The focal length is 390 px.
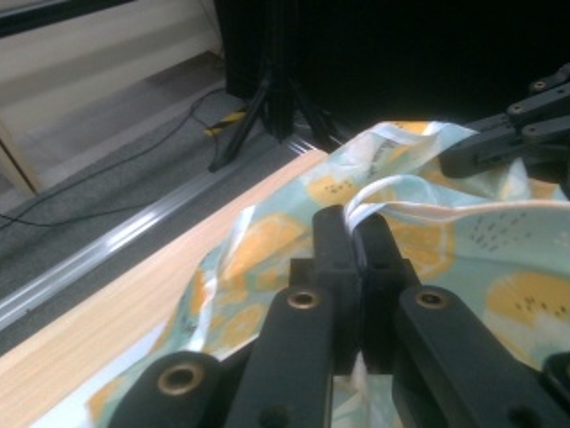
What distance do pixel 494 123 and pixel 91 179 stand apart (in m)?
1.565

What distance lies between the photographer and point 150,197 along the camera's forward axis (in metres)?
1.472

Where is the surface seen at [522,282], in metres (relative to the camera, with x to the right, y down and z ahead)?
(0.087, 0.025, 0.135)

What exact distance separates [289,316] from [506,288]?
0.108m

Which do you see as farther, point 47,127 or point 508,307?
point 47,127

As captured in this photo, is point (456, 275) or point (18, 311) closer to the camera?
point (456, 275)

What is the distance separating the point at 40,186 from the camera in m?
1.482

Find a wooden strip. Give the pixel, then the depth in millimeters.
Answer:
(107,329), 465 millimeters

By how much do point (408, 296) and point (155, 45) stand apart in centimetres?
169.1

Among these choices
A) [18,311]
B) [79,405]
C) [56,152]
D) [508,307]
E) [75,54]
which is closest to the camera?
[508,307]

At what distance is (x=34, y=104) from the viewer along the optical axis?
52.19 inches

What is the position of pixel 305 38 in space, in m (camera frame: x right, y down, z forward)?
(0.061, -0.514, 1.128)

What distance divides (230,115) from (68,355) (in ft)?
4.909

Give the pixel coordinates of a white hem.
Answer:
(392, 202)

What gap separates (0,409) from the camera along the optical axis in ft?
1.342

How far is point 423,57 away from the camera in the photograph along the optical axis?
890 mm

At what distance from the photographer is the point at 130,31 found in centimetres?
142.7

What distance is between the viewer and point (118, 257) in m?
1.289

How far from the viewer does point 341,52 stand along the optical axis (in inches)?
41.74
